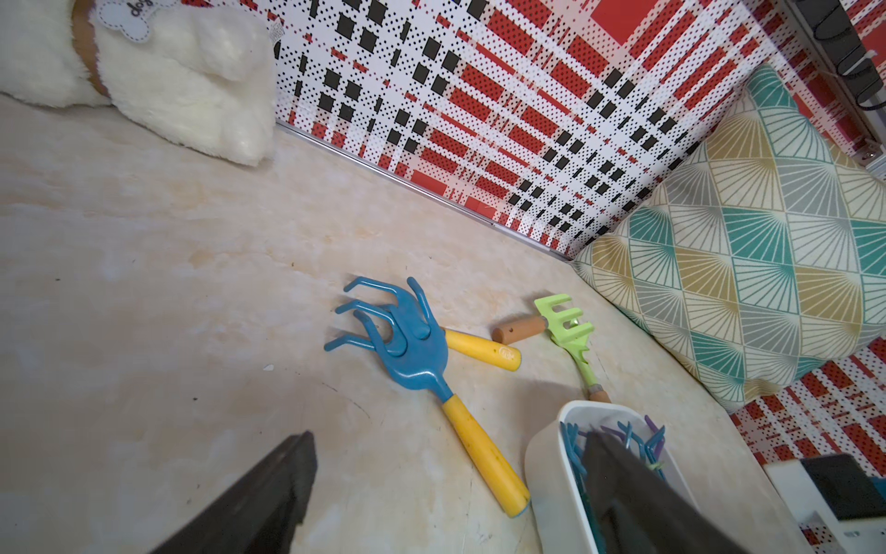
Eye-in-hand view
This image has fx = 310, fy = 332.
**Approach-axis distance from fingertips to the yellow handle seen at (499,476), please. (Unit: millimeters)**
99 millimeters

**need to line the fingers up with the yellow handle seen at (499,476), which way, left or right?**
right

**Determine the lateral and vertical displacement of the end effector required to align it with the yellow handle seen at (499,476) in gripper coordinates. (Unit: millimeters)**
right by 44 millimeters, down by 172 millimeters

